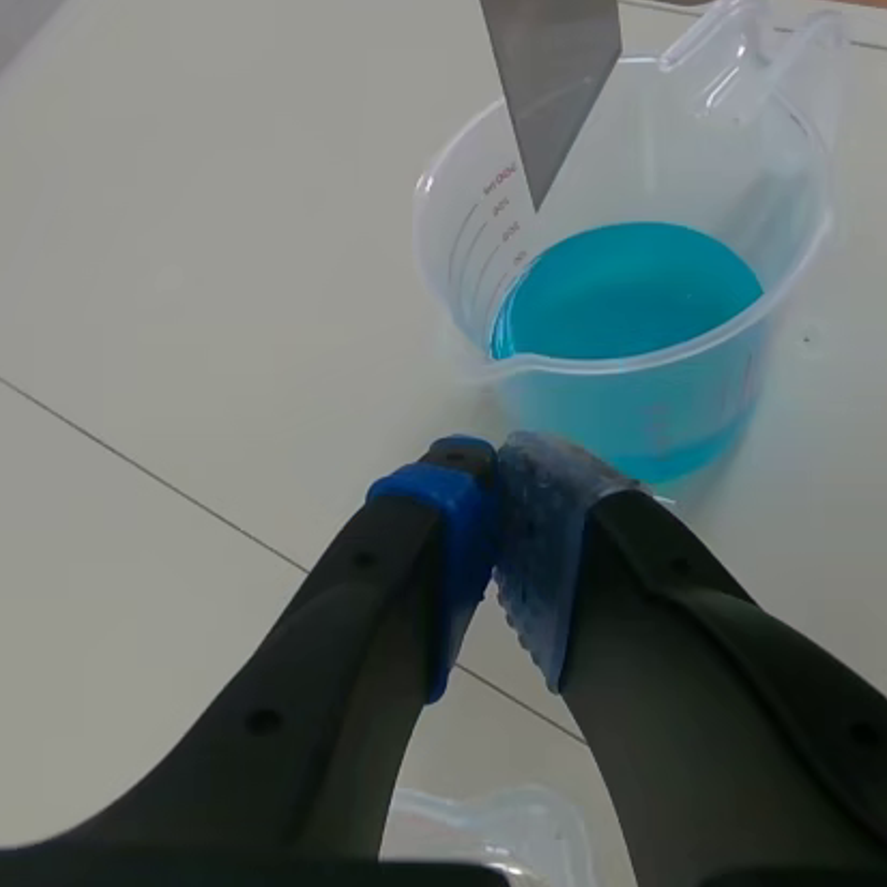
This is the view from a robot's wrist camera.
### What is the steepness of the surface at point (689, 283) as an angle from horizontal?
38°.

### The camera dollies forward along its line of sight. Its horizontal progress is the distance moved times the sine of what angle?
29°.

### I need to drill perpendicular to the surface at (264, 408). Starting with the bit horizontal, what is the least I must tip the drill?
90°.

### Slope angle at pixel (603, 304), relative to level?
11°.

